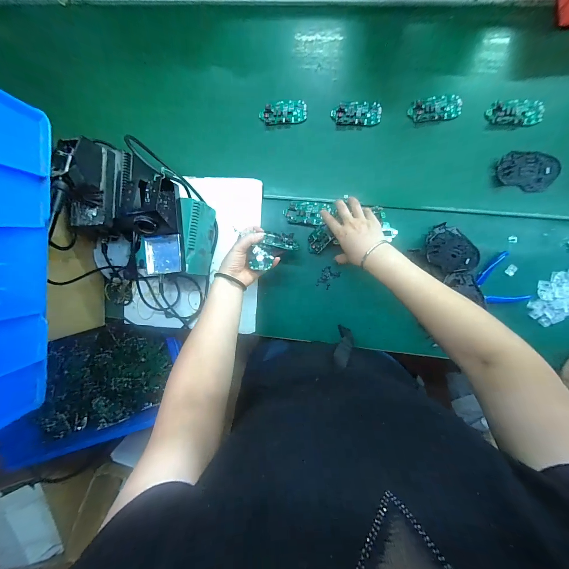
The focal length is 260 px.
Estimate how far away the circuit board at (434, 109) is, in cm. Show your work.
Endpoints: (406, 112), (462, 106)
Actual size ≈ 11.2 cm
Size in pixels = √((462 − 406)² + (112 − 106)²) = 56 px
Distance from the camera = focal length × actual size ÷ size in pixels = 260 × 11.2 ÷ 56 = 52.0 cm
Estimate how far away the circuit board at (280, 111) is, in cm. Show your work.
Endpoints: (259, 114), (307, 112)
Actual size ≈ 10.3 cm
Size in pixels = √((307 − 259)² + (114 − 112)²) = 48 px
Distance from the camera = focal length × actual size ÷ size in pixels = 260 × 10.3 ÷ 48 = 55.8 cm
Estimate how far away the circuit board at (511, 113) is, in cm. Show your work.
Endpoints: (484, 113), (544, 113)
Actual size ≈ 11.6 cm
Size in pixels = 544 − 484 = 60 px
Distance from the camera = focal length × actual size ÷ size in pixels = 260 × 11.6 ÷ 60 = 50.3 cm
